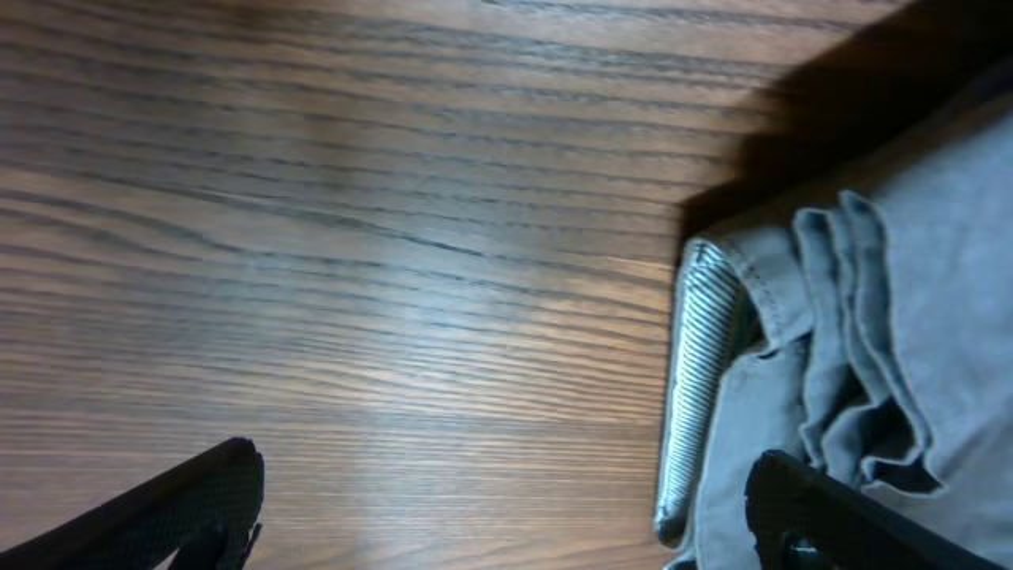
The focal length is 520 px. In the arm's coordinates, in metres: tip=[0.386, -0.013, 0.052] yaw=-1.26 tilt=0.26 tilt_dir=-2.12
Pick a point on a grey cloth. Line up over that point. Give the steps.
Grey cloth: at (817, 402)
Going straight down, the gripper lands at: (469, 280)
Gap right in the picture ≈ 0.104 m
Gap up in the picture ≈ -0.039 m
Picture right, in the arm's axes = (cos(yaw), sin(yaw)) = (cos(-1.26), sin(-1.26)) = (0.306, -0.952)
Picture up, in the arm's axes = (-sin(yaw), cos(yaw)) = (0.952, 0.306)
Move = gap right × picture right + gap up × picture up = 0.104 × (0.306, -0.952) + (-0.039) × (0.952, 0.306) = (-0.005, -0.111) m
New position = tip + move = (0.386, -0.013) + (-0.005, -0.111) = (0.381, -0.124) m
Distance to move = √((-0.005)² + (-0.111)²) = 0.111 m
Lined up before the move (within 0.02 m)? 0.111 ≥ 0.02, so no
